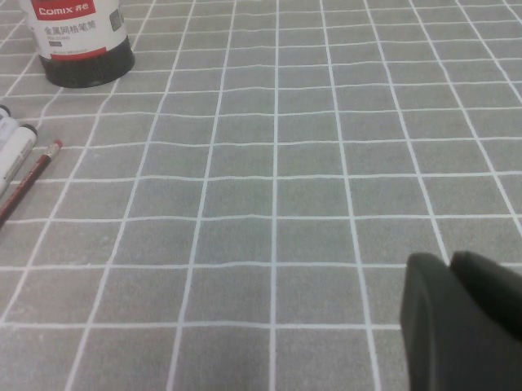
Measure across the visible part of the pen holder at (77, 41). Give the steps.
Actual span ≈ 7.7 cm
Edges: (37, 48), (125, 25)
Apparent span = √((125 - 37)² + (48 - 25)²) = 91 px
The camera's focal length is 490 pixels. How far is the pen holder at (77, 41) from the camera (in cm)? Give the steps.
Depth = focal length × actual span / apparent span = 490 × 7.7 / 91 = 41.5 cm
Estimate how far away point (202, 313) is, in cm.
25.8
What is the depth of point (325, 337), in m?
0.242
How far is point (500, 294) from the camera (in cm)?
9.6
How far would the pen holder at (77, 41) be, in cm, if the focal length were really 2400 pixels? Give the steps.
Depth = focal length × actual span / apparent span = 2400 × 7.7 / 91 = 203.1 cm
